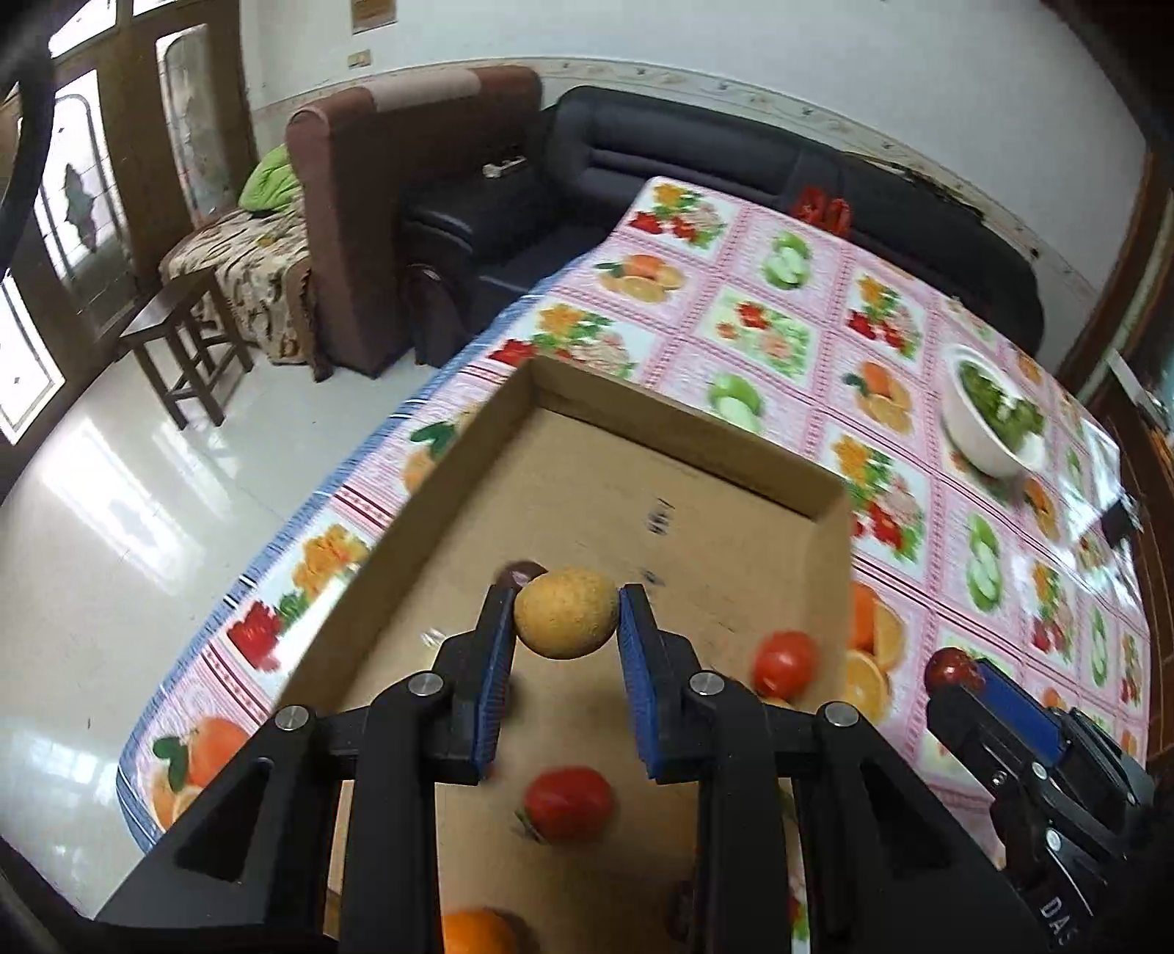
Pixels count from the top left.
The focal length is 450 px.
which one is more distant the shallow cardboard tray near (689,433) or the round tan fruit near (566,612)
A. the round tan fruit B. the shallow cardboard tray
B
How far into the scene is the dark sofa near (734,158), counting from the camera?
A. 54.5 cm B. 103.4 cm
B
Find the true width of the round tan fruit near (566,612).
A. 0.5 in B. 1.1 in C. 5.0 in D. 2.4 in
B
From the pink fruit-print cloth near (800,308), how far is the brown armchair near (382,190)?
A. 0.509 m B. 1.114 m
B
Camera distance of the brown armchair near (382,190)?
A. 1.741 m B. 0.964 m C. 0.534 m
B
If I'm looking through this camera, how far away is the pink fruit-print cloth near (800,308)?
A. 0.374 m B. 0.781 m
A
